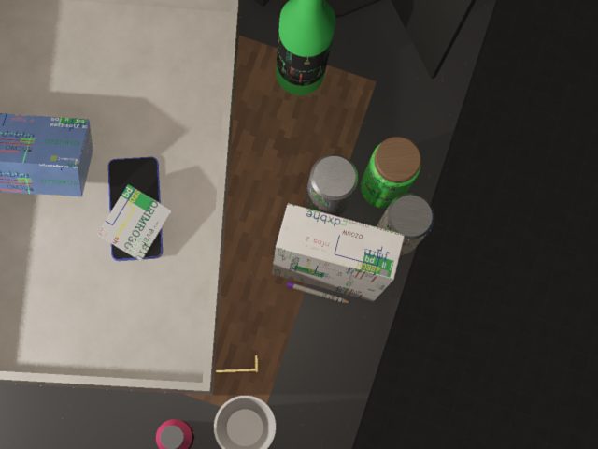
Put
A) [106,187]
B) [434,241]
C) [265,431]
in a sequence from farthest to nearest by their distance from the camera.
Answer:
[434,241]
[106,187]
[265,431]

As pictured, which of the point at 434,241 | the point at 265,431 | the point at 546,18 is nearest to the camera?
the point at 265,431

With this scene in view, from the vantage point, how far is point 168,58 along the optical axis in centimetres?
144.6

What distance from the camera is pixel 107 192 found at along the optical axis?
1.394 meters

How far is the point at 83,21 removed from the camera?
57.17 inches

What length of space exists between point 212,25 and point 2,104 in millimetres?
341

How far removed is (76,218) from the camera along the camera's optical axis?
1.383 metres

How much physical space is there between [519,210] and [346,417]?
1.166 meters

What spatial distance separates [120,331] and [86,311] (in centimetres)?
5.7

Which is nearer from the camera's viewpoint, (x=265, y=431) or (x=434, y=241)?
(x=265, y=431)

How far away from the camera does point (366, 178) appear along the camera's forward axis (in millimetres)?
1349

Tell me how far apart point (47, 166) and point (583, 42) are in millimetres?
1652

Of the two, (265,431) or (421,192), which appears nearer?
(265,431)

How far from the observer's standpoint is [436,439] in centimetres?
221.9

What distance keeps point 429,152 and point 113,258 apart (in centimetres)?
50.1

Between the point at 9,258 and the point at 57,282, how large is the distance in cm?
7.9

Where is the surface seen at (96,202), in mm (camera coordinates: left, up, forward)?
(300, 33, 1390)

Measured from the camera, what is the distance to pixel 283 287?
1380mm

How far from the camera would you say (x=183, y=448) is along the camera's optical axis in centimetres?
123.5

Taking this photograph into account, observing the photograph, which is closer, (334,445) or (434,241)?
(334,445)

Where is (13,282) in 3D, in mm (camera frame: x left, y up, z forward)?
(413, -84, 1357)

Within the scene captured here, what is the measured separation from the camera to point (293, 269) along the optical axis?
1.304 metres

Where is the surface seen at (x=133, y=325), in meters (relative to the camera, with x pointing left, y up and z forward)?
(0.239, -0.146, 1.352)
